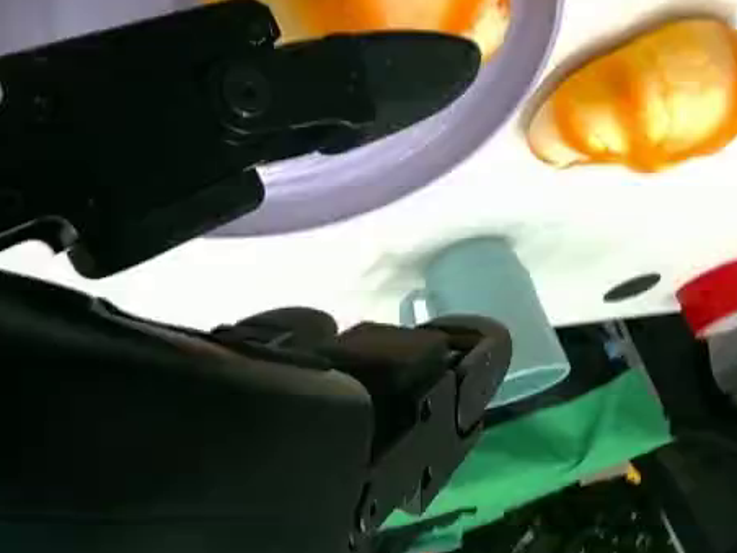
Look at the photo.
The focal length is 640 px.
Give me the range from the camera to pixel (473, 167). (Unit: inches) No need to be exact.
Around 13 inches.
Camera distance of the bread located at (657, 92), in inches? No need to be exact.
Around 10 inches.
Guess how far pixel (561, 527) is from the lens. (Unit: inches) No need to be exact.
I'd estimate 154 inches.
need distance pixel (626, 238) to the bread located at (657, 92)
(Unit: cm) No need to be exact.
Roughly 24 centimeters in a straight line.
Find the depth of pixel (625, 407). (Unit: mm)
It's roughly 1019 millimeters from the lens.
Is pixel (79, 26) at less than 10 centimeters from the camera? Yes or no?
no
